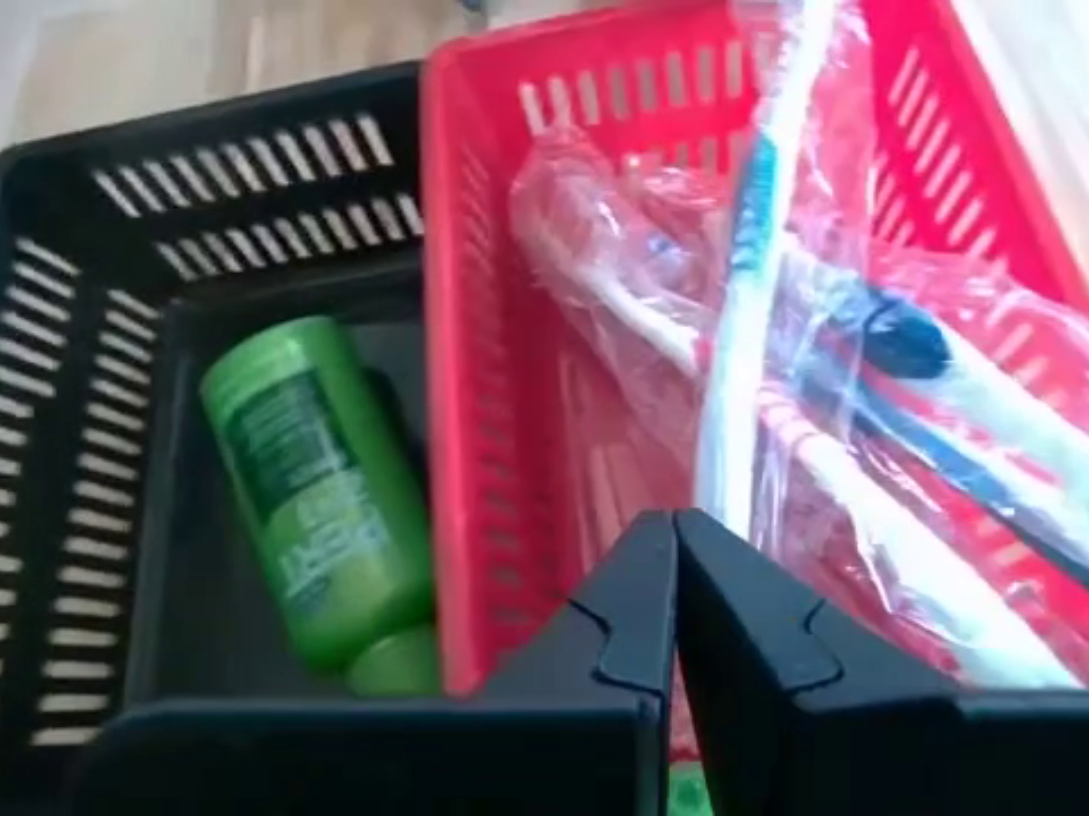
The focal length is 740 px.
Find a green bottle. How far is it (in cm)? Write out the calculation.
Position in the image: (321, 477)
Edges: (257, 546), (417, 487)
Apparent span = sqrt((417 - 257)**2 + (546 - 487)**2) = 171 px
Actual span ~ 3.7 cm
Distance from the camera = focal length * actual span / apparent span = 740 * 3.7 / 171 = 16.0 cm
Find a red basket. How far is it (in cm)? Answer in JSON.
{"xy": [638, 69], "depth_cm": 17.2}
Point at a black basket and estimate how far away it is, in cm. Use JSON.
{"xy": [196, 225], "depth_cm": 19.5}
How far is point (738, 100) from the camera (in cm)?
18.0
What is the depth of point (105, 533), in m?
0.18
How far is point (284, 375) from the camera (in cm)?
17.1
